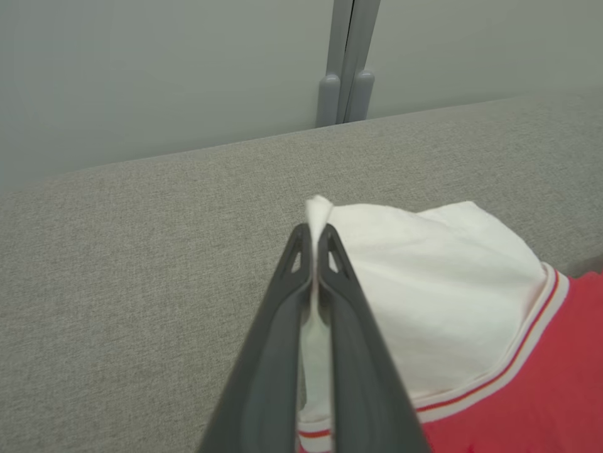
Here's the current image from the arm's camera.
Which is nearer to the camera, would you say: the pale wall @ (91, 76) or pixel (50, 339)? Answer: pixel (50, 339)
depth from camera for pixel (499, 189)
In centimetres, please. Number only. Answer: 25.1
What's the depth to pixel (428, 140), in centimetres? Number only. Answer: 28.8
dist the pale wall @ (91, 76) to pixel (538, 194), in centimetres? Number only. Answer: 57.1
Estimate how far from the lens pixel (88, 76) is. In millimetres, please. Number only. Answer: 425
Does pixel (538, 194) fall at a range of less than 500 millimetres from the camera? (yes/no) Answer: yes
